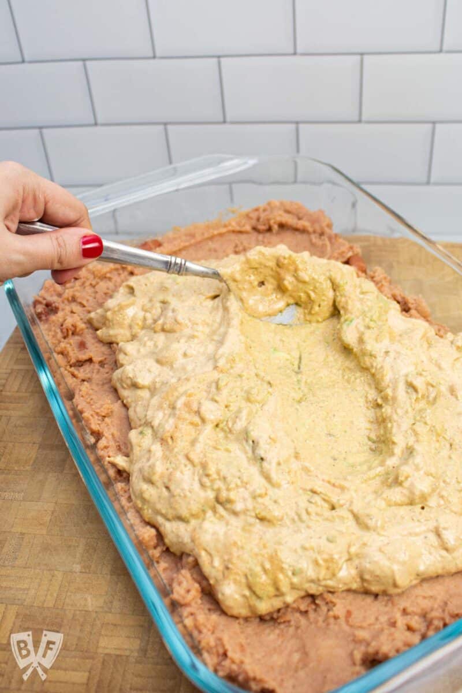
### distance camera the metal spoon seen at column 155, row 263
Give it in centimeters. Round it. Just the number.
56

